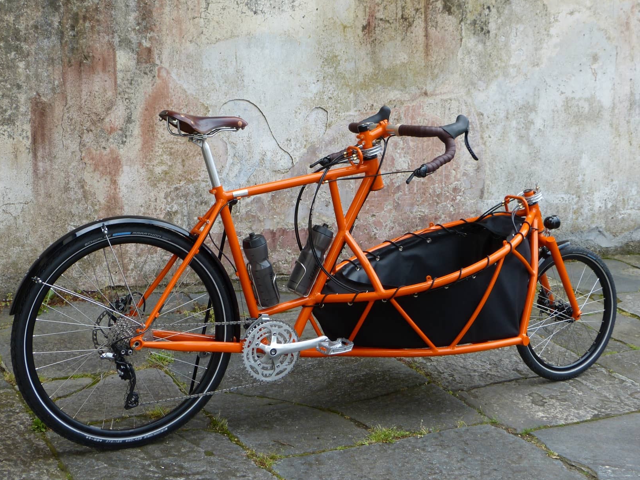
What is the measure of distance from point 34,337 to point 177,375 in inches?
33.6

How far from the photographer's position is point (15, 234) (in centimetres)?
434

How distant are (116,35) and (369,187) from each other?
2011 millimetres

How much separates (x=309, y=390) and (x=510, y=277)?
1.02 m

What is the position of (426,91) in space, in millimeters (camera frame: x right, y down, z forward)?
(684, -959, 4990)

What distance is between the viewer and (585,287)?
3753 mm

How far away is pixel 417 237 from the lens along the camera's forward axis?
340cm

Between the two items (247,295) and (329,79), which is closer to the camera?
(247,295)

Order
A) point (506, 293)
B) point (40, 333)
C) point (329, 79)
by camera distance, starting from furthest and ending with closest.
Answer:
point (329, 79) > point (40, 333) > point (506, 293)

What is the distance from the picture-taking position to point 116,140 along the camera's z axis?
4.42m

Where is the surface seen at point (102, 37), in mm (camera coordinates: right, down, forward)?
(-1214, -1128, 4293)

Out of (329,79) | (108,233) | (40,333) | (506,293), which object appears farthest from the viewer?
(329,79)

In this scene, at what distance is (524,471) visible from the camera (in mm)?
2786

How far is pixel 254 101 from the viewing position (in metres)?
4.66

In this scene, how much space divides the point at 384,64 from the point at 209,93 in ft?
3.71

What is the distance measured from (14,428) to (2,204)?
169cm

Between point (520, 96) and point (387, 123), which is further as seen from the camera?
point (520, 96)

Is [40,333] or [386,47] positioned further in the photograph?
[386,47]

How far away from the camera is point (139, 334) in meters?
2.83

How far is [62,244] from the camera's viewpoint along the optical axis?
8.93 feet

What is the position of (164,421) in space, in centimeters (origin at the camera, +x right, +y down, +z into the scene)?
(-59, 69, 294)

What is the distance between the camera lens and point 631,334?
14.1 feet

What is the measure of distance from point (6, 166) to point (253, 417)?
7.00 feet
